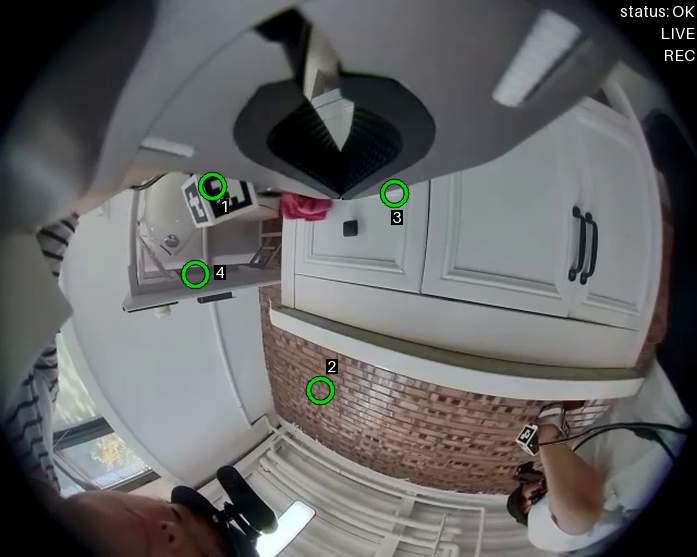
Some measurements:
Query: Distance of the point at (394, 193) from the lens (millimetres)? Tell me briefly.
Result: Depth: 274 millimetres.
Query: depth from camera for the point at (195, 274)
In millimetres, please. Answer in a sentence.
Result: I'd estimate 605 millimetres.
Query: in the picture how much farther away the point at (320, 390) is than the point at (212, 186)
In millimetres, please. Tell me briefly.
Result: By about 980 millimetres.
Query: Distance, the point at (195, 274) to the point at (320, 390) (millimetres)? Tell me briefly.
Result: Looks like 1134 millimetres.
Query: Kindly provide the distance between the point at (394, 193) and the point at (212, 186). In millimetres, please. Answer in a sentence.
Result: The distance is about 280 millimetres.
